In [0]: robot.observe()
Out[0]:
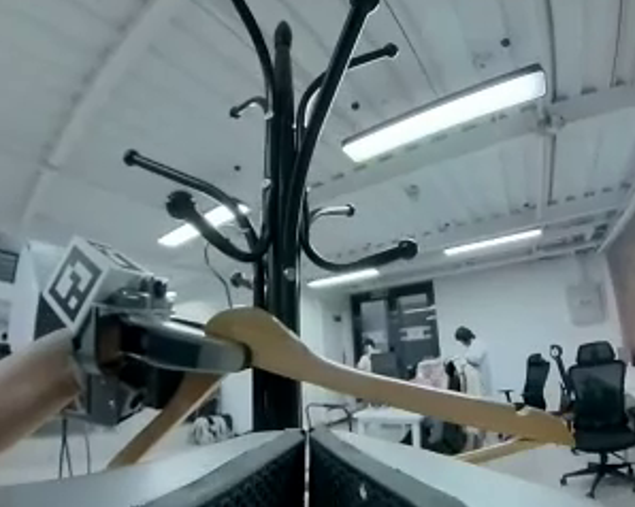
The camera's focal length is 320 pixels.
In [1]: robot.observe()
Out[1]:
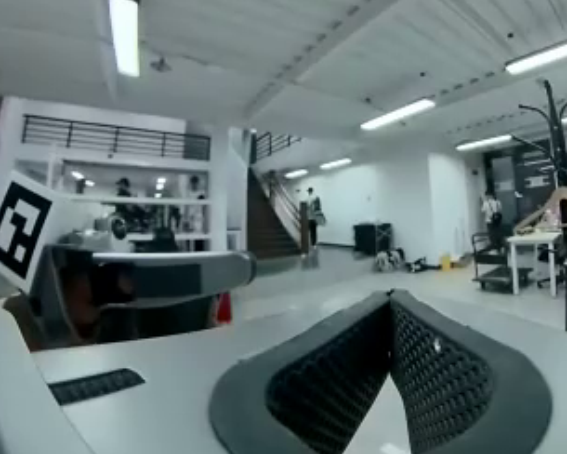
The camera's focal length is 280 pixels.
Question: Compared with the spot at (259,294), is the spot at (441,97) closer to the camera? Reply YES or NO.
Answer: YES

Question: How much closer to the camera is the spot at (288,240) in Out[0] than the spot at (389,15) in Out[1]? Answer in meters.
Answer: 1.23 meters

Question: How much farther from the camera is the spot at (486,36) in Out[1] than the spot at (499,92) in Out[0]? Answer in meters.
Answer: 0.27 meters

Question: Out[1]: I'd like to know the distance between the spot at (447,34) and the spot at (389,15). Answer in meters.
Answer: 0.85 meters

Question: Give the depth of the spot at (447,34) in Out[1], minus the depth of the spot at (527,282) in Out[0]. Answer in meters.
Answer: -2.56 meters

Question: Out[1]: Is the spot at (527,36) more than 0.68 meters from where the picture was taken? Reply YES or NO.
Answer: YES

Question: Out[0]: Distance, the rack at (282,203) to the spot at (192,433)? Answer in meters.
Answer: 5.25 meters

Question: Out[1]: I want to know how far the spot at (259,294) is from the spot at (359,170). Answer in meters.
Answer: 3.28 meters

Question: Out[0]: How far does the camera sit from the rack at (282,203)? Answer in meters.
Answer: 0.32 meters

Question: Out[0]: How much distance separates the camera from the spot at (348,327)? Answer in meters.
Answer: 5.11 meters

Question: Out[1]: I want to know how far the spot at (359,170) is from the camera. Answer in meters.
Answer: 5.92 meters

